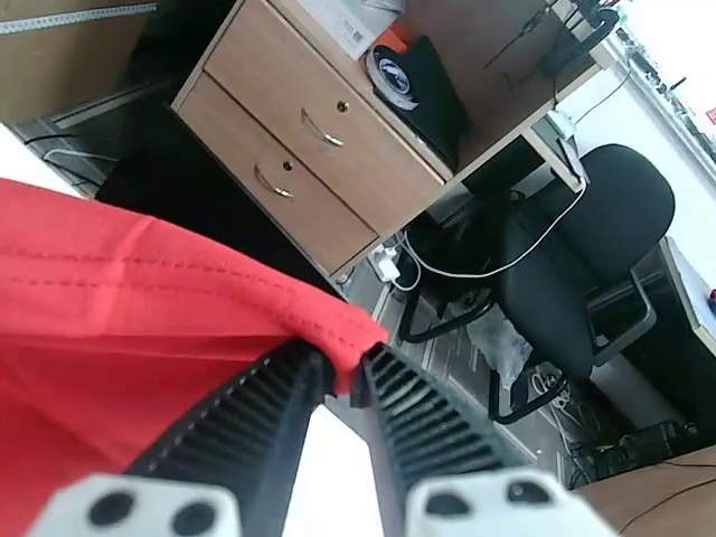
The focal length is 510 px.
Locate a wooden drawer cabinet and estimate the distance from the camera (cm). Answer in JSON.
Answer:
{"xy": [302, 135], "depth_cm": 111.6}

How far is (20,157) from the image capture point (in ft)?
0.947

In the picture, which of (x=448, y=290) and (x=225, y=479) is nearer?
(x=225, y=479)

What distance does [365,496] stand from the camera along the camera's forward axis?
1.029 ft

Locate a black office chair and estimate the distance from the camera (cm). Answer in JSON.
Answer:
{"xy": [582, 257], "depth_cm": 177.3}

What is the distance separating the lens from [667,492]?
1.494 m

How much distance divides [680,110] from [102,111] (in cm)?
186.2

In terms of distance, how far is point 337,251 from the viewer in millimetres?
1251

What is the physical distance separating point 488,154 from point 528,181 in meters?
0.797

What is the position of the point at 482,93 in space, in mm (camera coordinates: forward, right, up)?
(1218, 313, 403)

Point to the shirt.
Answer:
(123, 337)

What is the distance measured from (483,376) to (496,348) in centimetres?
17.4

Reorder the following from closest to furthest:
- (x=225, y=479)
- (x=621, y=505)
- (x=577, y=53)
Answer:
1. (x=225, y=479)
2. (x=577, y=53)
3. (x=621, y=505)

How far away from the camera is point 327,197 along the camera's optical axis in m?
1.180

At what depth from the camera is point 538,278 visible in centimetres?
161.7

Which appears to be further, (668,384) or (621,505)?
(668,384)

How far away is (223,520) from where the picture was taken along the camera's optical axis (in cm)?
7.1

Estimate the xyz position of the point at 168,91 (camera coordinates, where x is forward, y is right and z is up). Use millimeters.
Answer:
(1524, -547, 510)

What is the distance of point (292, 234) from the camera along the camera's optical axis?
1262 mm

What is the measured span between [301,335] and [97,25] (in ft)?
4.167
